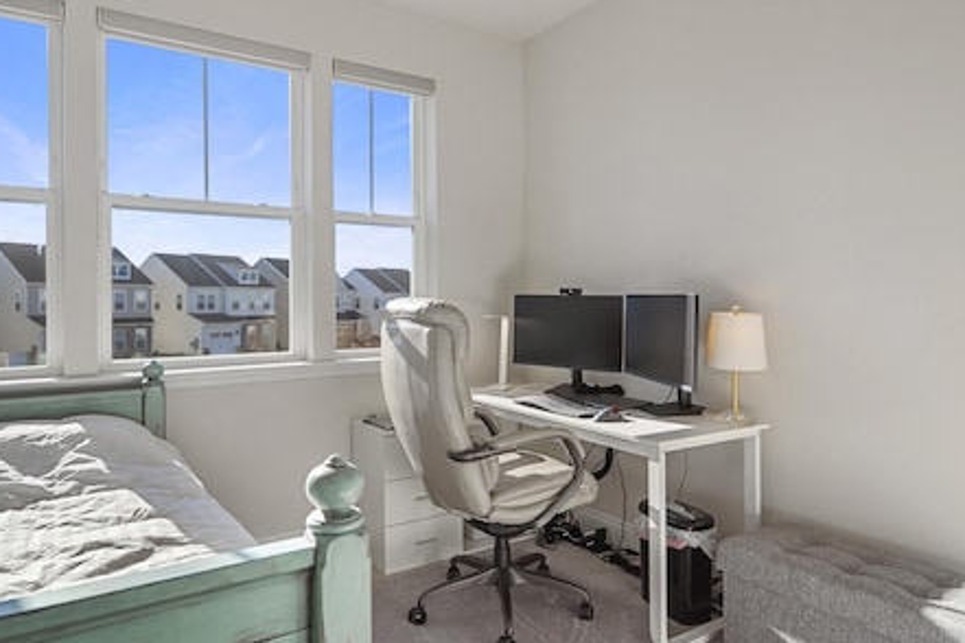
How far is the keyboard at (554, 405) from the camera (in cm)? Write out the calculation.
Opposite edges: (521, 396), (597, 414)
Real size ≈ 33.6 cm
Apparent size = √((597 − 521)² + (414 − 396)²) = 78 px
Focal length ≈ 640 px
Depth = focal length × real size / apparent size = 640 × 33.6 / 78 = 275.7 cm
